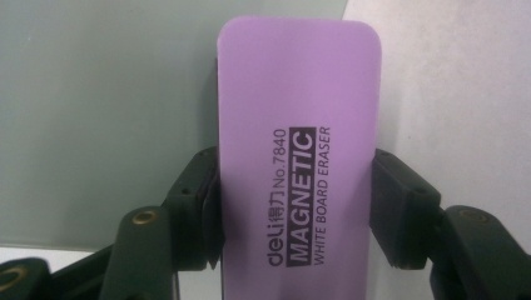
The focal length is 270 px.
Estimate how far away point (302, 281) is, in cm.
7.9
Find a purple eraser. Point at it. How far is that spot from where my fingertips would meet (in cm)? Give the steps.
Where the fingertips would meet: at (288, 168), depth: about 11.4 cm
Purple eraser: at (299, 65), depth: about 7.4 cm
Forward = object depth - fingertip depth = 7.4 - 11.4 = -4.0 cm
Right of the fingertips: about 0.0 cm
Down from the fingertips: about -3.1 cm
Total distance = sqrt(forward^2 + right^2 + down^2) = sqrt((-4.0)^2 + 0.0^2 + (-3.1)^2) = 5.1 cm
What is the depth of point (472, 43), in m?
0.142
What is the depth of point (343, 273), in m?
0.081
